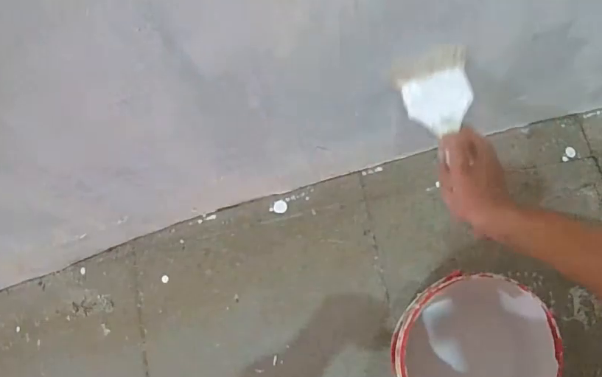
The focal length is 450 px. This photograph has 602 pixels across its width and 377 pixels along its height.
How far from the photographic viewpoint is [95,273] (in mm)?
730

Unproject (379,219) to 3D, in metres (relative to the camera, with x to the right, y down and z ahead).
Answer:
(0.117, 0.047, 0.673)

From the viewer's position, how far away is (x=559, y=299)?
57.7cm

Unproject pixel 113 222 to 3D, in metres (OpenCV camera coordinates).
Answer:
(-0.279, 0.044, 0.629)

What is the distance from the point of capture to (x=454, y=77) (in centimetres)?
47.0

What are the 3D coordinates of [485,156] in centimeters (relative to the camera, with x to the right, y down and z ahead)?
(18.3, -3.4, 42.7)

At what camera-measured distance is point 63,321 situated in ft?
2.306

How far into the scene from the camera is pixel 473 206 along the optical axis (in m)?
0.408

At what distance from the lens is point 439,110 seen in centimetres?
47.0

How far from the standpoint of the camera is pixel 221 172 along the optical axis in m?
0.605

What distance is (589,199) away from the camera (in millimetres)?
619

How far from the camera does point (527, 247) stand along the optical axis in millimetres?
374
